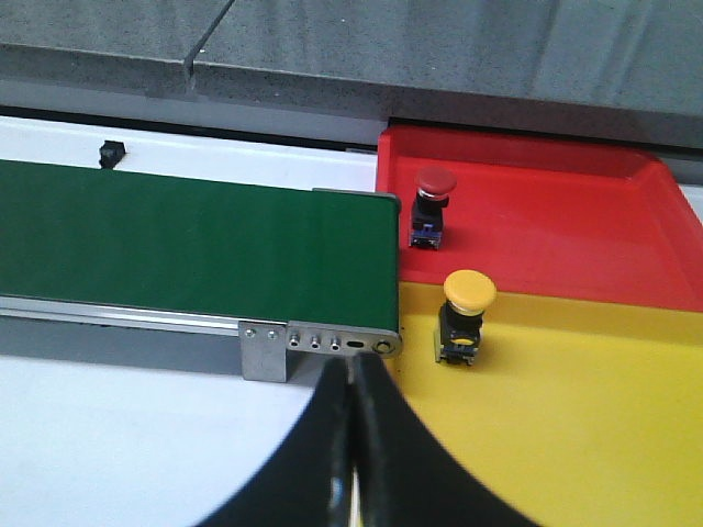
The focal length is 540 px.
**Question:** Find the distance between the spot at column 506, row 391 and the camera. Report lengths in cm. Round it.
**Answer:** Around 42 cm

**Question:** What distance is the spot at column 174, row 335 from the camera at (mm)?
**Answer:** Around 440 mm

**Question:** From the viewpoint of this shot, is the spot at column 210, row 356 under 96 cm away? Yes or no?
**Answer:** Yes

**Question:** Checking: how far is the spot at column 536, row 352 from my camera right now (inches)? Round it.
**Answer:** Around 18 in

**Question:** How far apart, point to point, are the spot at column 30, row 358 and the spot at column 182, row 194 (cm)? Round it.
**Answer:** Around 17 cm

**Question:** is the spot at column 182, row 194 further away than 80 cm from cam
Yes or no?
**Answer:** No

